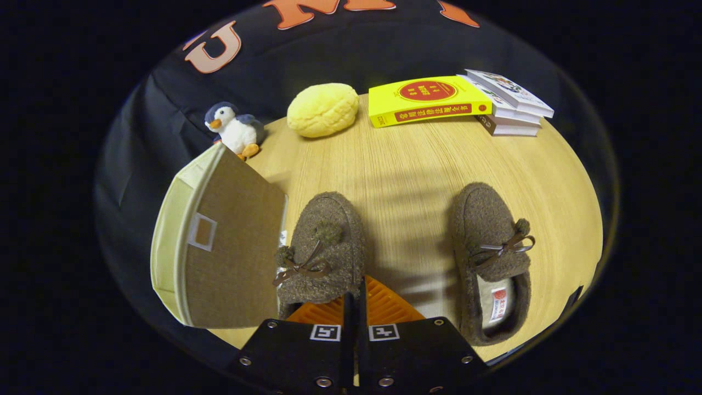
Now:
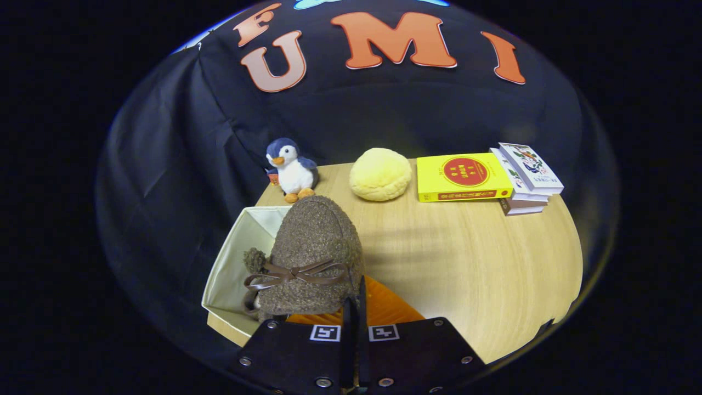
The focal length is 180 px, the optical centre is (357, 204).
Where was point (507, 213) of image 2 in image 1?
[492, 132]
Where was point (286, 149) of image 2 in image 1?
[221, 111]
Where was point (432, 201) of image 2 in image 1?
[391, 125]
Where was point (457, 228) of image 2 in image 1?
[428, 151]
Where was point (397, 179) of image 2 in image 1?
[337, 103]
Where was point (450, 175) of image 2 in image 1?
[408, 95]
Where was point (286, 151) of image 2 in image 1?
[221, 112]
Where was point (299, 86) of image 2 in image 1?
[237, 58]
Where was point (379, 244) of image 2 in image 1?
[330, 184]
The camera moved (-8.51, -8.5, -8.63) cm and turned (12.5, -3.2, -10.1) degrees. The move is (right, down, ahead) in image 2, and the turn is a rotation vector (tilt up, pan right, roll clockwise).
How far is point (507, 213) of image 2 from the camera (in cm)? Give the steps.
Same point in image 1: (492, 132)
Lens distortion: too large to triangulate
Estimated depth ≈ 35.2 cm
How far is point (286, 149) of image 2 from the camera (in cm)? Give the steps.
Same point in image 1: (221, 111)
Lens distortion: too large to triangulate
Estimated depth ≈ 47.8 cm
